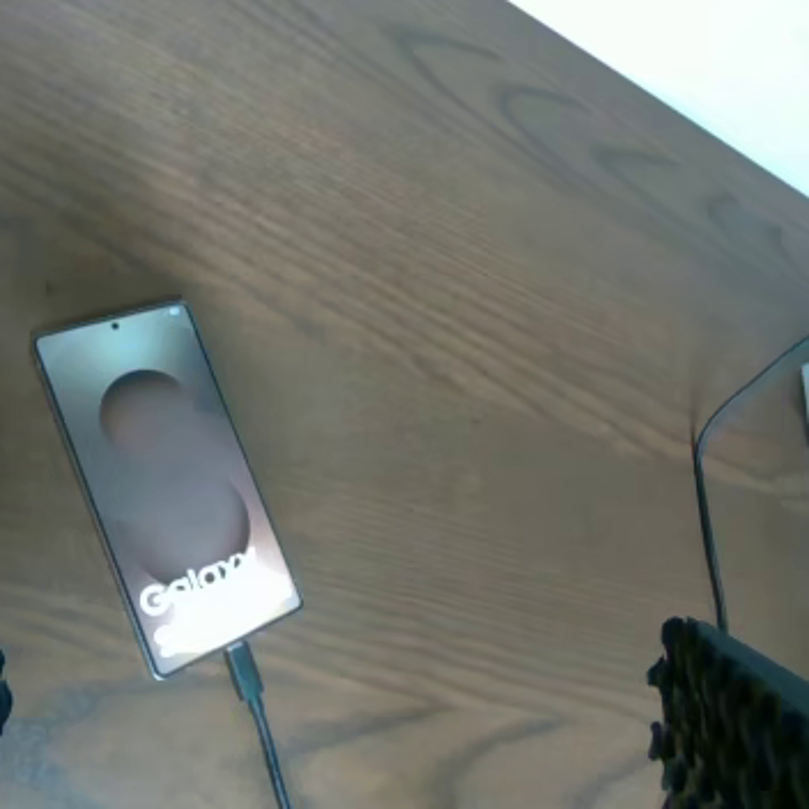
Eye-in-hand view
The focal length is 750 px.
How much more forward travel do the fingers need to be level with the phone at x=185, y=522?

Around 8.3 in

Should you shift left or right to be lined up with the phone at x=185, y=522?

Left

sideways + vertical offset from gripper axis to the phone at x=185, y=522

Left 2.9 in and down 5.1 in

